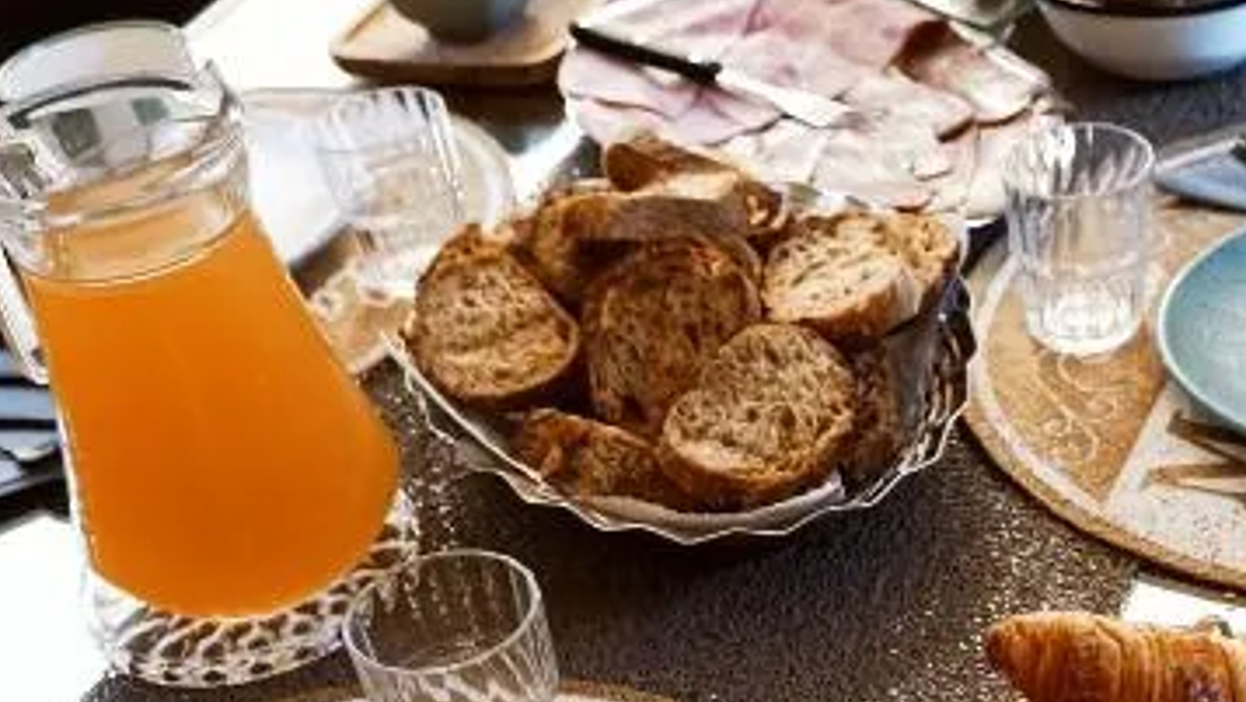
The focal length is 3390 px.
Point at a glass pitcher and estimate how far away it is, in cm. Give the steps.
Pixel: (179, 375)
Opposite edges: (61, 89), (298, 661)
Size in pixels = sqrt((298 - 61)**2 + (661 - 89)**2) = 619 px
True size ~ 19.3 cm
Depth = focal length * true size / size in pixels = 3390 * 19.3 / 619 = 105.7 cm
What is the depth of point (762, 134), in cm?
134.8
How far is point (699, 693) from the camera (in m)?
1.068
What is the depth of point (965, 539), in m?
1.119
